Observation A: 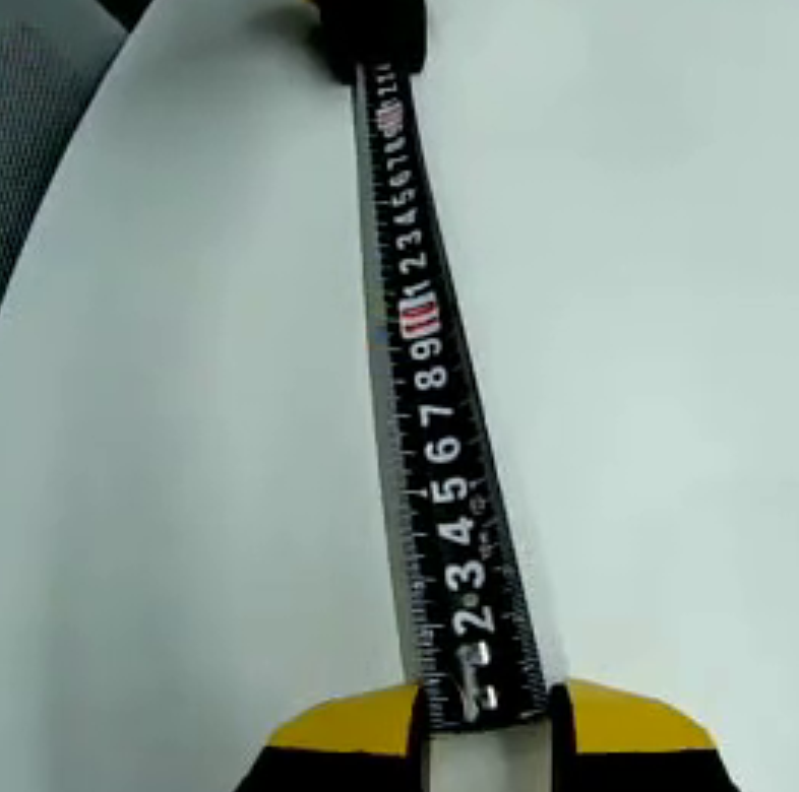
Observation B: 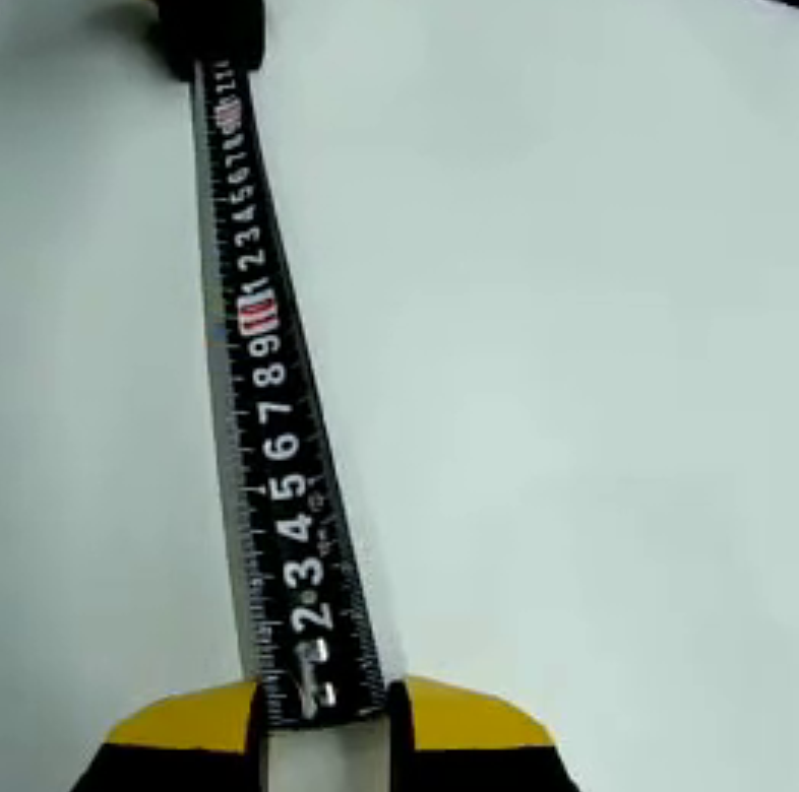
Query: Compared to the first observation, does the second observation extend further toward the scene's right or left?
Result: Right
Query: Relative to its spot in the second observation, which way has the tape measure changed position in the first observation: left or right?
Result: Right
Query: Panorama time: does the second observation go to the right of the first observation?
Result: Yes
